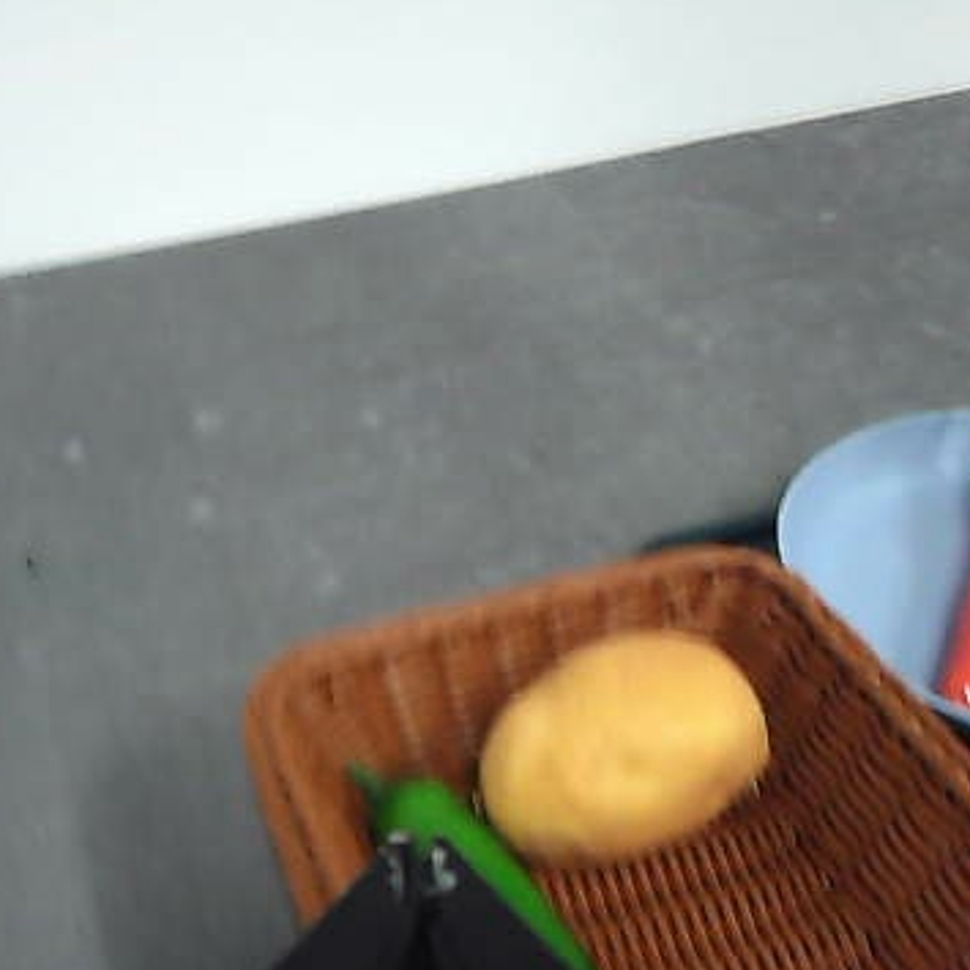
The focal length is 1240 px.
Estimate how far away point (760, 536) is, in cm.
53.3
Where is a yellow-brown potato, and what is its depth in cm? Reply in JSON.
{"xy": [632, 744], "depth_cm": 36.3}
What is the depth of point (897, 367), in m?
0.63
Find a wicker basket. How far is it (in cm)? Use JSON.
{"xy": [870, 944], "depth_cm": 37.3}
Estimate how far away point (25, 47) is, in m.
0.65
